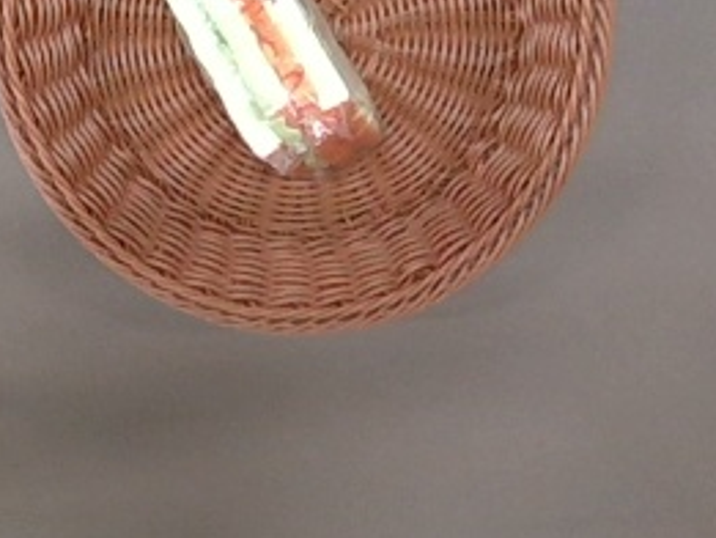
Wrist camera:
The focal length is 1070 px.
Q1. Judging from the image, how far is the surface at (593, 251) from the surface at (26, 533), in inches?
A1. I get 15.0 in.

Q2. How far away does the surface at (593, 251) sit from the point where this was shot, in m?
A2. That's 0.600 m.

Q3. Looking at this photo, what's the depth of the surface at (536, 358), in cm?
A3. Depth: 61.7 cm.

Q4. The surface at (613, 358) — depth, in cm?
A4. Estimated at 61.9 cm.

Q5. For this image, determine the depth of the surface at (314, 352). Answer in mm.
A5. Around 611 mm.

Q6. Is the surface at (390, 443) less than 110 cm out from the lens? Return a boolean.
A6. true

